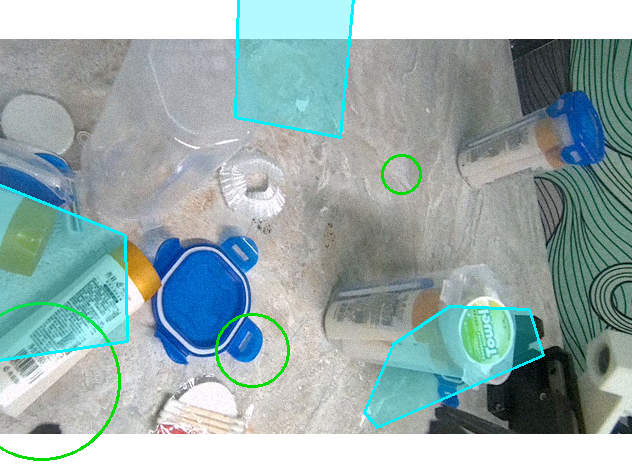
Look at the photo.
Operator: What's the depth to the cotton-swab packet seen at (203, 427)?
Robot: The distance from the camera to the cotton-swab packet seen at (203, 427) is 0.279 metres.
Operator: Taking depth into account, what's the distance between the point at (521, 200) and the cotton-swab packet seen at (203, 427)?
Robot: The segment joining the point at (521, 200) and the cotton-swab packet seen at (203, 427) has a length of 0.653 metres.
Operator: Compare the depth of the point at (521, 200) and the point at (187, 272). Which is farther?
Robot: Of the point at (521, 200) and the point at (187, 272), the one farther from the camera is the point at (521, 200).
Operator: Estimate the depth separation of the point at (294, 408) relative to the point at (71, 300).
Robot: Along the optical axis, the point at (294, 408) is offset behind the point at (71, 300) by 0.129 metres.
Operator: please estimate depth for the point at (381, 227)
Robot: The camera sees the point at (381, 227) at a depth of 0.464 metres.
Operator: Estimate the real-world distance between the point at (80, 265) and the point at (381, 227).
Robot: distance from the point at (80, 265) to the point at (381, 227) is roughly 0.333 metres
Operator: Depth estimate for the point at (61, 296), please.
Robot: The point at (61, 296) has a depth from the camera of 0.213 metres.
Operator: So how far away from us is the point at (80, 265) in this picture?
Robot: The range from the camera to the point at (80, 265) is 0.237 metres.
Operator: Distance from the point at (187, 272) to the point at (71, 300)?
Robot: The estimated distance from the point at (187, 272) to the point at (71, 300) is 0.090 metres.
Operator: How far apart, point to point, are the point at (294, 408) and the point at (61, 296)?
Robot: The segment joining the point at (294, 408) and the point at (61, 296) has a length of 0.222 metres.
